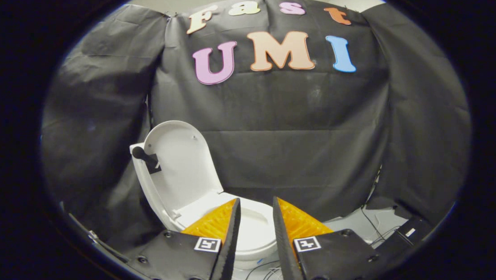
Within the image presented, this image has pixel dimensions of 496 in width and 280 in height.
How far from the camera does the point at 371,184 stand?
70.3 cm

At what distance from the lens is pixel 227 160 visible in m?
0.864

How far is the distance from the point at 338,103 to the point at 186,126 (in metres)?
0.773

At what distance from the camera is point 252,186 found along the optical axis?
863 mm

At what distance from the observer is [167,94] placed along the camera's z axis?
82.1 centimetres

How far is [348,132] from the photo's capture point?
27.42 inches

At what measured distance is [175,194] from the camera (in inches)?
19.87

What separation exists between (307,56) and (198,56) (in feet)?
2.124

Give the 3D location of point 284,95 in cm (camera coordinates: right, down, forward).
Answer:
(18.7, -26.7, 71.9)

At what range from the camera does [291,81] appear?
0.690 metres

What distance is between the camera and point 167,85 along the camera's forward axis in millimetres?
812

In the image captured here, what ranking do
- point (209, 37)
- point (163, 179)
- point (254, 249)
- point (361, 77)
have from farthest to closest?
point (209, 37) → point (361, 77) → point (163, 179) → point (254, 249)

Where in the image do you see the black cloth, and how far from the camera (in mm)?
(293, 146), 775 mm

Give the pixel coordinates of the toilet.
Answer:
(257, 241)

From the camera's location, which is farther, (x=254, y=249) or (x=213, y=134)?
(x=213, y=134)

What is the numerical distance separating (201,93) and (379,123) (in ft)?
3.630

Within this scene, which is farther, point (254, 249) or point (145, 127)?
point (145, 127)

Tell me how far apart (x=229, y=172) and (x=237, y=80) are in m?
0.615

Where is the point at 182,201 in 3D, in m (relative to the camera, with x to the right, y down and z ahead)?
(-0.282, 0.289, 0.525)
